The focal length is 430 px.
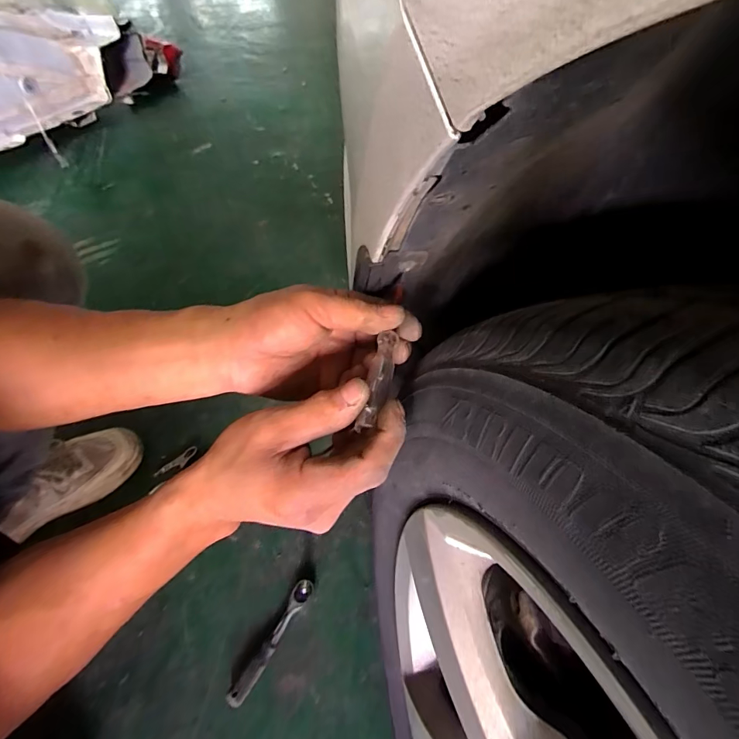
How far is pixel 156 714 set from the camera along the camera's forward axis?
0.487m

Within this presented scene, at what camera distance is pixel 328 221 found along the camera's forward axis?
3.698 feet

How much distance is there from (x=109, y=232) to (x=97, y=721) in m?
0.961

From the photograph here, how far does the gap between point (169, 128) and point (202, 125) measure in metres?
0.103

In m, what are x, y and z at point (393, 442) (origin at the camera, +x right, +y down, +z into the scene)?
(0.013, 0.040, 0.240)

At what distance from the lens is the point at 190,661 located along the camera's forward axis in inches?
20.53

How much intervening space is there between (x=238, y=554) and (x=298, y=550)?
83mm

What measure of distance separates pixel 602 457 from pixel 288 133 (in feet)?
5.059

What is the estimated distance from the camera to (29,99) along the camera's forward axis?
113.4cm

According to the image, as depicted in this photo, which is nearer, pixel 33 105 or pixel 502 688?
pixel 502 688

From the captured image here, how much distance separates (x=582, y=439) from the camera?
13.2 cm

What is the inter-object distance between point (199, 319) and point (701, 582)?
282 mm

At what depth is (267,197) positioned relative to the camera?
1197mm

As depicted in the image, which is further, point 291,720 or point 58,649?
point 291,720

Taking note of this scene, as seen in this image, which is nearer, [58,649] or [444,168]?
[444,168]

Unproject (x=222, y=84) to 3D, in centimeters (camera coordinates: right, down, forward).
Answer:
(-55.3, -107.6, 163.6)

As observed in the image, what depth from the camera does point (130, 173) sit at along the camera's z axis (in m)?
1.210

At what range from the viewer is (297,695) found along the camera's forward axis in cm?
51.0

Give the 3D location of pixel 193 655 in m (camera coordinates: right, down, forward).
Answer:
(-0.213, 0.346, 0.525)

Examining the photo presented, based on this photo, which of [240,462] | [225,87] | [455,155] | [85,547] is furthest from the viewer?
[225,87]

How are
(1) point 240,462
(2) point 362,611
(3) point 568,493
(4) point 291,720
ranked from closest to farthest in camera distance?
1. (3) point 568,493
2. (1) point 240,462
3. (4) point 291,720
4. (2) point 362,611

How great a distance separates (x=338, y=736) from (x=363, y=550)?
202mm

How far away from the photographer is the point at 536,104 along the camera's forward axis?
0.466 feet
